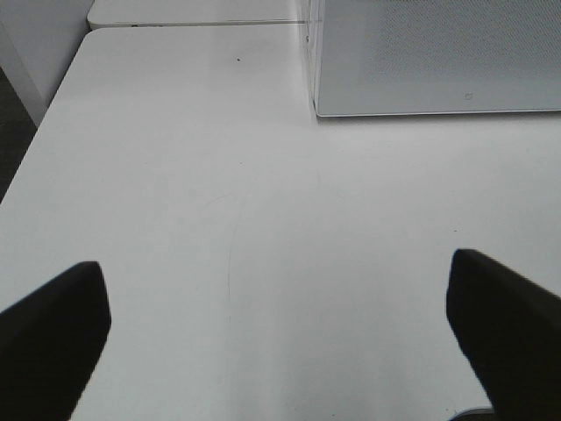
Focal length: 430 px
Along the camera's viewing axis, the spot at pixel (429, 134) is 0.52 m out.
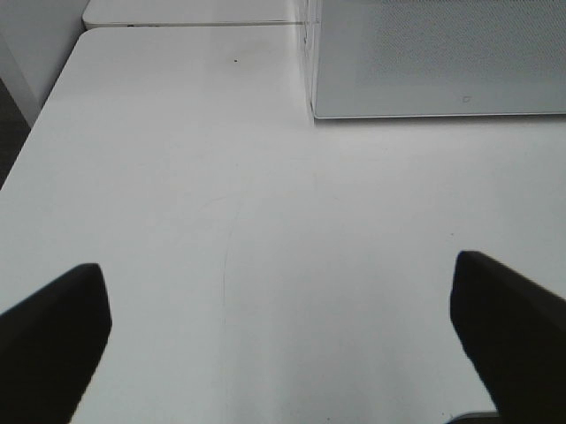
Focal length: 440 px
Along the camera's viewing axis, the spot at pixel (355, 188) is 0.47 m out.
